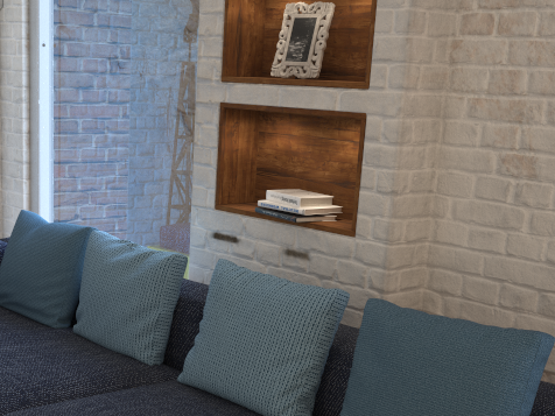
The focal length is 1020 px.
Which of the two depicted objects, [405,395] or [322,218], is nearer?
[405,395]

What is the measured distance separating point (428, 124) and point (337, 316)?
669 mm

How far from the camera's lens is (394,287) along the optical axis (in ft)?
10.4

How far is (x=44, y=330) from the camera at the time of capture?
371cm

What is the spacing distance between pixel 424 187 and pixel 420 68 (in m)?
0.35

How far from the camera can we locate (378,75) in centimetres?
313

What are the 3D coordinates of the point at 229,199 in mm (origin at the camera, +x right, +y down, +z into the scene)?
(-176, -26, 3728)

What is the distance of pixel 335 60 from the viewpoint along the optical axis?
3.50 meters

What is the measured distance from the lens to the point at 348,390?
2.68m

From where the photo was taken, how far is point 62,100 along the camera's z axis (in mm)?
4942

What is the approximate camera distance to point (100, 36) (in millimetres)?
4671

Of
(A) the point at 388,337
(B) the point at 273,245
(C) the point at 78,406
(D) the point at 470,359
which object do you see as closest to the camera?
(D) the point at 470,359

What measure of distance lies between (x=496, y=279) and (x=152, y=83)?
75.9 inches

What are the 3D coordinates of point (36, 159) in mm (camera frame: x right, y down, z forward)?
(-1187, -243, 5036)

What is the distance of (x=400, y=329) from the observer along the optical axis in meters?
2.59

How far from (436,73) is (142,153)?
66.9 inches

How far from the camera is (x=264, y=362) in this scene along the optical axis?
2.86 meters

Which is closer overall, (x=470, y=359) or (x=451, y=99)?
(x=470, y=359)

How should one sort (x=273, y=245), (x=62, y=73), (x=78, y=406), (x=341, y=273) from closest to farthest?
(x=78, y=406) → (x=341, y=273) → (x=273, y=245) → (x=62, y=73)

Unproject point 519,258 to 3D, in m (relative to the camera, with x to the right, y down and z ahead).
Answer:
(0.68, 0.15, 3.00)

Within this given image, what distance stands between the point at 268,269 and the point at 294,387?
0.76 metres

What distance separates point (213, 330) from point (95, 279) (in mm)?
711
